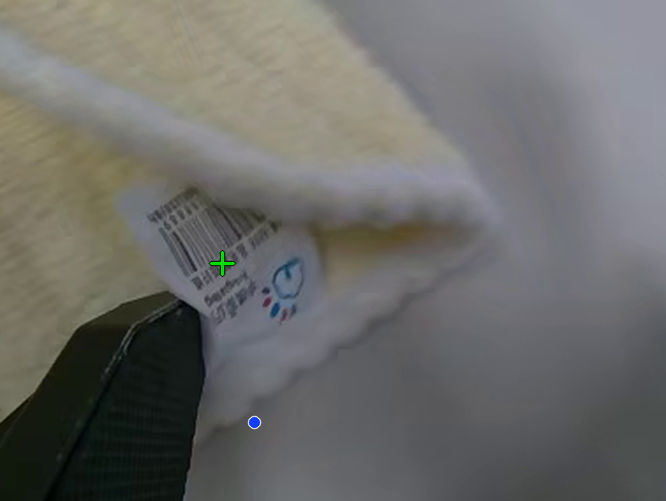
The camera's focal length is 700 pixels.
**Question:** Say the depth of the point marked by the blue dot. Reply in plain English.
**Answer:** Seen from the camera, the point marked by the blue dot lies at a depth of 10.7 centimeters.

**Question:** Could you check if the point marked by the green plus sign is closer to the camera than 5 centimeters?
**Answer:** no

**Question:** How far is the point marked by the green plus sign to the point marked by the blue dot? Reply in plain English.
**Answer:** In the real scene, the point marked by the green plus sign and the point marked by the blue dot are separated by 2.7 centimeters, point to point.

